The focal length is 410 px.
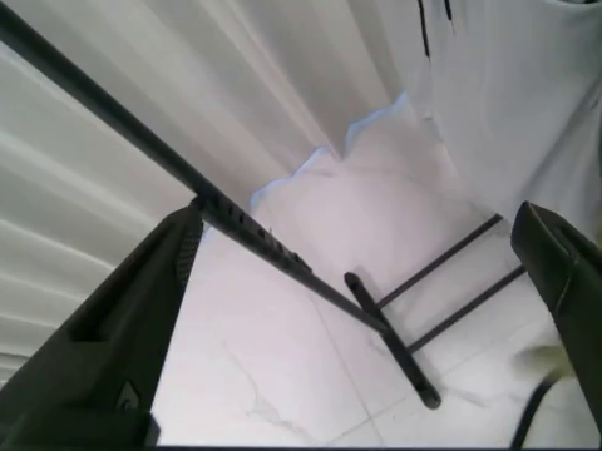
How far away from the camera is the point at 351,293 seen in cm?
114.6

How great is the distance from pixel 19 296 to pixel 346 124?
1158 mm

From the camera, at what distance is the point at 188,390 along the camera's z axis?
1.242 meters

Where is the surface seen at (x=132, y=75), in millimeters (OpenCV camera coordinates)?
(-402, -360, 997)

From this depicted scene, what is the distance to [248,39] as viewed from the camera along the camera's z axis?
1.012 metres

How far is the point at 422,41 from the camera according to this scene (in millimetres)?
483

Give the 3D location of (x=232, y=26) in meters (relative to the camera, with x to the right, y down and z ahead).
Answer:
(-0.162, -0.478, 0.987)

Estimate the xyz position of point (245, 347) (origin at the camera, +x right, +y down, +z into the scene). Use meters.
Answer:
(-0.163, 0.363, 1.219)

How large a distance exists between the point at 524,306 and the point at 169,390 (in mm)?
1038

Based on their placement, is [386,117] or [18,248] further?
[386,117]

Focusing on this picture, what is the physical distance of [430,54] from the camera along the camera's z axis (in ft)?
1.589

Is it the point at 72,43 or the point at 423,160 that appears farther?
the point at 423,160

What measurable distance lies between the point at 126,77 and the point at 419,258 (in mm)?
872

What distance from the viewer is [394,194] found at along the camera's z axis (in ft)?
4.015

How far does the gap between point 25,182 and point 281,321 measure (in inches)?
30.26

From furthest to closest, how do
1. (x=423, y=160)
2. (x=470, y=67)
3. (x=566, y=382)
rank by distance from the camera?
1. (x=423, y=160)
2. (x=566, y=382)
3. (x=470, y=67)

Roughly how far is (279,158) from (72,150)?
0.599 meters

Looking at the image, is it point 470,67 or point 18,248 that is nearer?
point 470,67

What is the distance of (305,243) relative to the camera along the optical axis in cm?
128.9

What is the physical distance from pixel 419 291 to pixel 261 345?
1.584 feet

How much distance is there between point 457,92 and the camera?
0.485 m

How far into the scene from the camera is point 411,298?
1.064 metres

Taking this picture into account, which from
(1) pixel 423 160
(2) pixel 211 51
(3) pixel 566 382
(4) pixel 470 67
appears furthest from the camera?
(1) pixel 423 160
